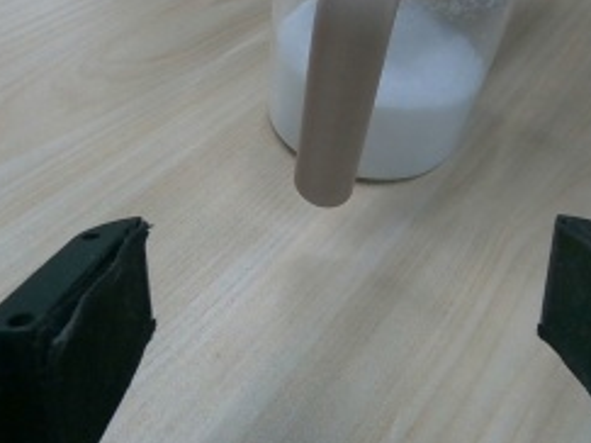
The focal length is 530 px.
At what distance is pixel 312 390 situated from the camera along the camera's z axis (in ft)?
0.47

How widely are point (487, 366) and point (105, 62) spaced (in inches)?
7.57

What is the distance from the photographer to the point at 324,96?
129 mm

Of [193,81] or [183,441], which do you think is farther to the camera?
[193,81]

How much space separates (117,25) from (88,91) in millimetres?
52

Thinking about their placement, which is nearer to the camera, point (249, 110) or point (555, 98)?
point (249, 110)

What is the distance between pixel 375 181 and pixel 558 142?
0.09 m

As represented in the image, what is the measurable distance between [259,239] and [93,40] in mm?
135

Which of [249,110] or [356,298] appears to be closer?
[356,298]

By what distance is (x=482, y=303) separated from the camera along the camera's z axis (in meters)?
0.17

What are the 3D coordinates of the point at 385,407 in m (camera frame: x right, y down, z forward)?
(0.024, 0.049, 0.141)

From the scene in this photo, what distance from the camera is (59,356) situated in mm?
65

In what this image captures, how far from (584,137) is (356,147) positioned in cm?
13.7

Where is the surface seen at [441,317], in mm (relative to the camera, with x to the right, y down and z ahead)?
(44, 29, 160)

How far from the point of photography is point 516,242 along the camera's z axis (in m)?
0.18

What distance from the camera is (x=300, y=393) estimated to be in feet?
0.47

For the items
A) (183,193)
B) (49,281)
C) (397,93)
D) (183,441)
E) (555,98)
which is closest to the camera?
(49,281)

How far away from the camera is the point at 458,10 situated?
142 mm

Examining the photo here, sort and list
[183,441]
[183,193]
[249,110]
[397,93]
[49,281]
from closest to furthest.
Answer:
[49,281]
[183,441]
[397,93]
[183,193]
[249,110]

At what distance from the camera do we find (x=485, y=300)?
165 millimetres

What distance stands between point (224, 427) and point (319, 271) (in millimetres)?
55

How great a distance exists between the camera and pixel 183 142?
200 millimetres

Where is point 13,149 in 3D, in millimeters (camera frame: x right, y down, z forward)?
(-101, -26, 189)
